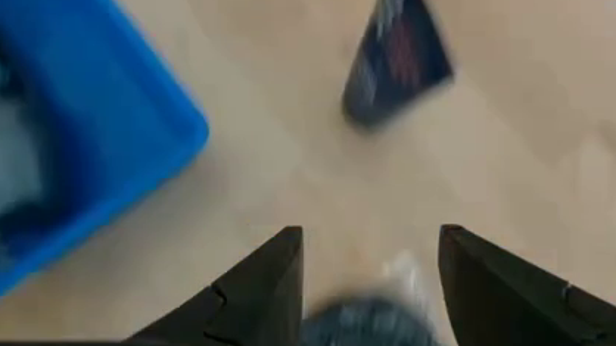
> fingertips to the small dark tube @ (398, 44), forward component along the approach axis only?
The small dark tube @ (398, 44) is 2.8 in ahead.
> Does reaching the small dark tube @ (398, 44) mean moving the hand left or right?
Pretty sure it's right.
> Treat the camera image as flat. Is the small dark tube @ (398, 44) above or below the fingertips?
The small dark tube @ (398, 44) appears above the fingertips in the camera image.
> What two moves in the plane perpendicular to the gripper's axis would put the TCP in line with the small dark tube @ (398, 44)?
To center the small dark tube @ (398, 44) on the tool axis, the gripper moves 0.6 in right and 1.4 in up.
